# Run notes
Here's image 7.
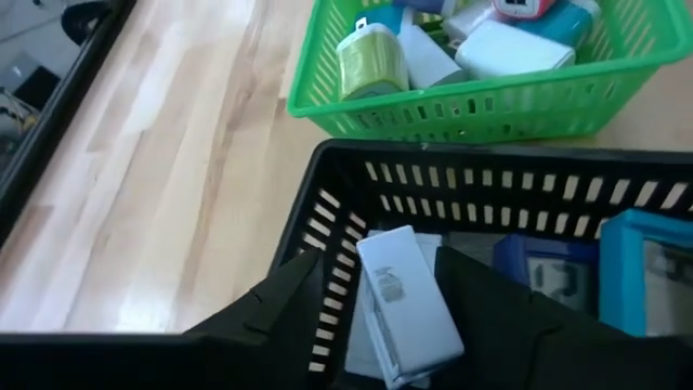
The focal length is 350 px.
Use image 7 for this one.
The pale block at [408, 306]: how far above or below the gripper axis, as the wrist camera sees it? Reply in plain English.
Measured in the wrist cam image, the pale block at [408, 306]'s vertical distance from the end effector's aim line is 0.012 metres down.

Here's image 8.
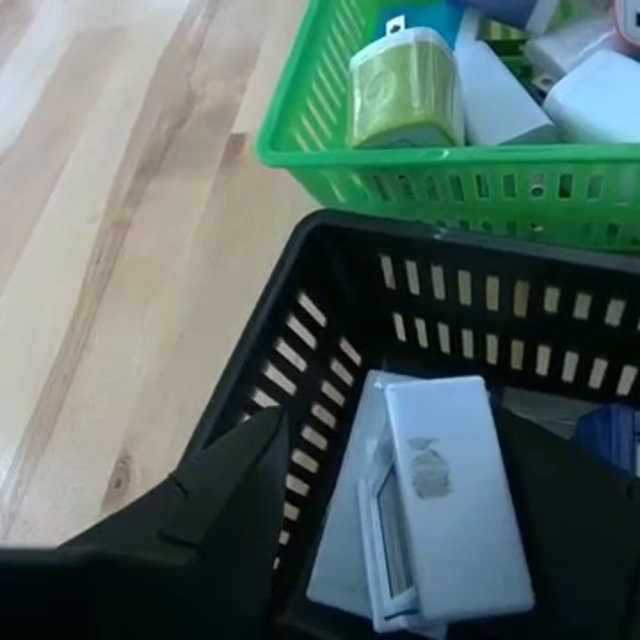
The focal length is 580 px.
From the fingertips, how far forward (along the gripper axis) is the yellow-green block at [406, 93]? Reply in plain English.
Moving straight along its axis, the tool tip reaches the level of the yellow-green block at [406, 93] after 0.065 metres.

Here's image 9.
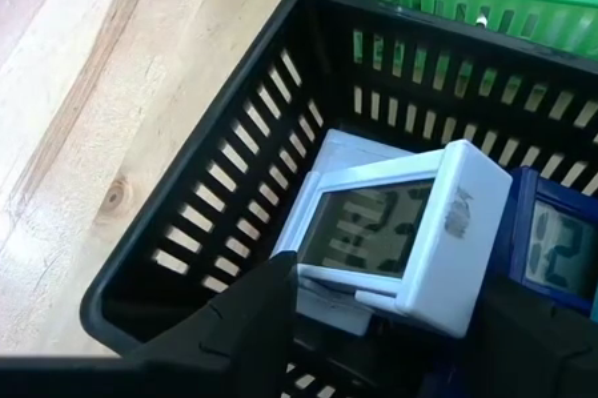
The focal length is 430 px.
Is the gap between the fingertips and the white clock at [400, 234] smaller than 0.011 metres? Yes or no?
no

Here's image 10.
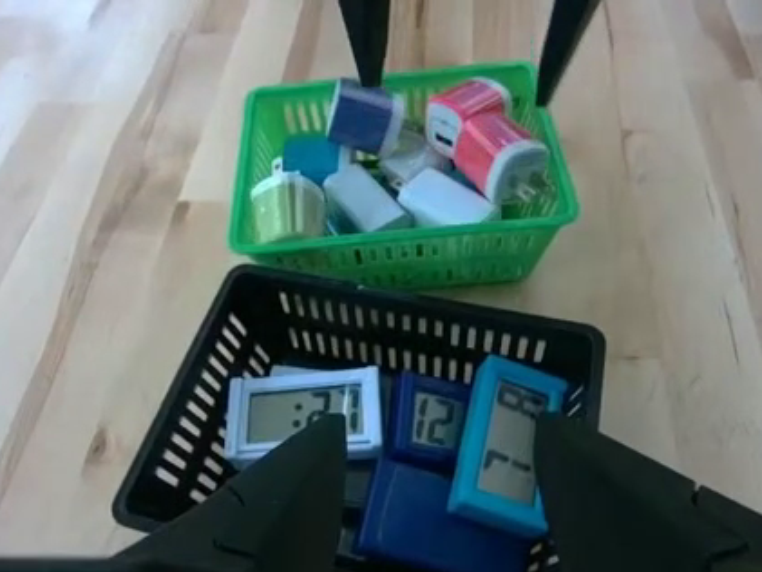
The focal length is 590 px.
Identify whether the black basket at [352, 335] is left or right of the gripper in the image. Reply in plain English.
Compared with the jaws, the black basket at [352, 335] is off to the left.

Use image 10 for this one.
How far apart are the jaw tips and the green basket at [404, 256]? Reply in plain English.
The straight-line distance between the gripper tips and the green basket at [404, 256] is 0.165 metres.

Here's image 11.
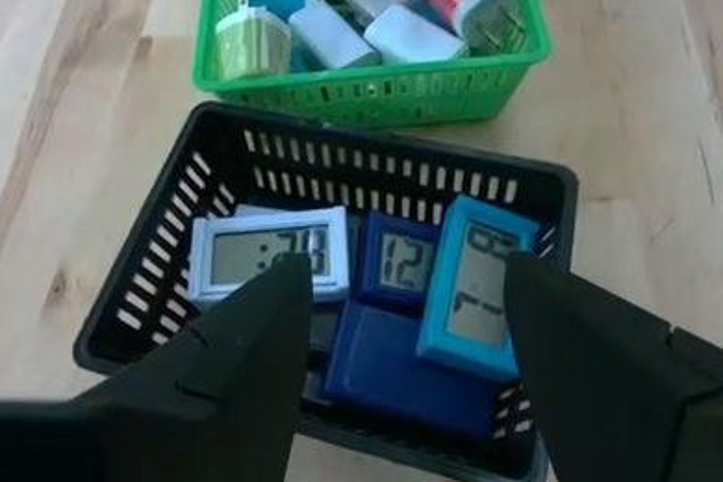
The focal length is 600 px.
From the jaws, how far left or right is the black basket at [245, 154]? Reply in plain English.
The TCP must translate sideways to align with the black basket at [245, 154], by 0.059 metres to the left.

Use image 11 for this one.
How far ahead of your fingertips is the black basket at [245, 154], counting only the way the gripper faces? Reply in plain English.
Measured along the approach axis, the fingertips are short of the black basket at [245, 154] by 0.151 metres.

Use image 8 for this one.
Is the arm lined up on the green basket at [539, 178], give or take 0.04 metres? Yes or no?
no

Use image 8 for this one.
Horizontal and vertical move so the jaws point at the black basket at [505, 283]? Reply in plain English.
To line the gripper up with the black basket at [505, 283], it should move 0.030 metres to the right and 0.019 metres up.

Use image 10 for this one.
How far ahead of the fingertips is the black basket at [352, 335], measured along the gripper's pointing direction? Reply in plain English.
Ignoring sideways offset, the black basket at [352, 335] is ahead of the fingertips along the gripper's pointing direction by 0.145 metres.

